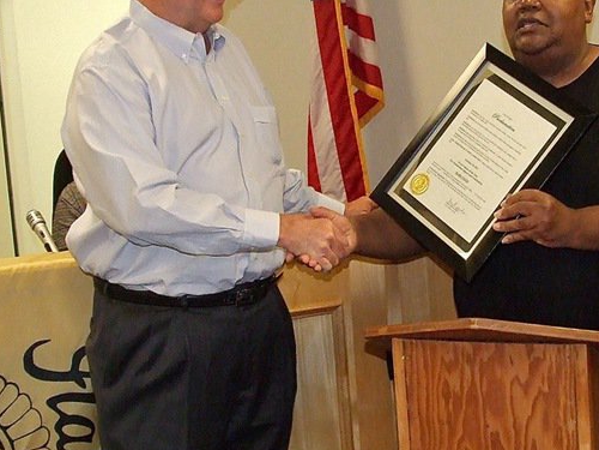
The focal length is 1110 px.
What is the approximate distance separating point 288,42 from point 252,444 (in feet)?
10.3

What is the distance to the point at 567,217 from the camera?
78.9 inches

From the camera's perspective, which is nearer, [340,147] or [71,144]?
[71,144]

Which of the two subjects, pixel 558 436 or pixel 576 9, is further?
pixel 576 9

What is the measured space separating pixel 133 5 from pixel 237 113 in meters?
0.28

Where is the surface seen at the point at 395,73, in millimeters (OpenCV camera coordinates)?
(419, -655, 4799)

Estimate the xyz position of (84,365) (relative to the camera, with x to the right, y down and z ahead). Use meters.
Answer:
(-0.43, 0.28, 2.31)

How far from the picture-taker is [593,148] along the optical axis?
6.92ft

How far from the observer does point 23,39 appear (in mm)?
7027

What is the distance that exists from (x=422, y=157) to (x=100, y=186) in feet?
2.01

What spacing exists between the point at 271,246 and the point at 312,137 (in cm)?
241

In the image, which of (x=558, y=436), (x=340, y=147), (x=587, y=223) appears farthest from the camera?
(x=340, y=147)

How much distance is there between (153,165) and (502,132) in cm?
65

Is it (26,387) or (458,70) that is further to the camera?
(458,70)

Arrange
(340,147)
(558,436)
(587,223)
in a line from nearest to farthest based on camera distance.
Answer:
(558,436) < (587,223) < (340,147)

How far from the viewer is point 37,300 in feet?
7.51

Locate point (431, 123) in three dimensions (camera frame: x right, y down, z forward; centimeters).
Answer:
(26, -20, 218)

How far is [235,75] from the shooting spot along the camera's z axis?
225 cm

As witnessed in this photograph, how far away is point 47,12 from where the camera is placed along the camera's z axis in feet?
23.3

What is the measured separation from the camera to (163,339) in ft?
6.82

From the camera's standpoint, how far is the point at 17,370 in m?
2.29

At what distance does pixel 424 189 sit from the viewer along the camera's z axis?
2151 mm

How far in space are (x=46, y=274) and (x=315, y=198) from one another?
0.61m
